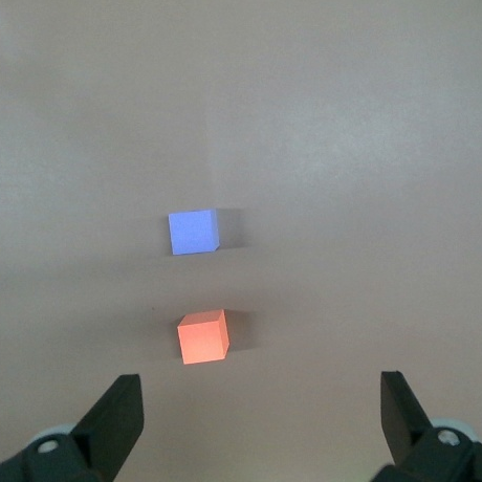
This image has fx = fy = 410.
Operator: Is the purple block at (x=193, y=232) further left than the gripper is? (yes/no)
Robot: yes
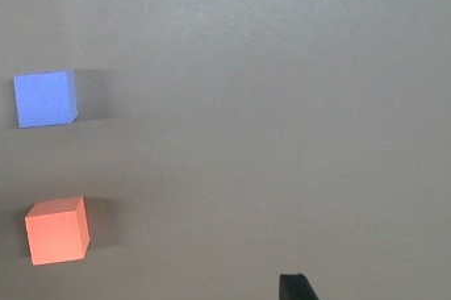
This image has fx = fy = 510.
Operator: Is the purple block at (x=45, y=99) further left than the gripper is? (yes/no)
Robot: yes
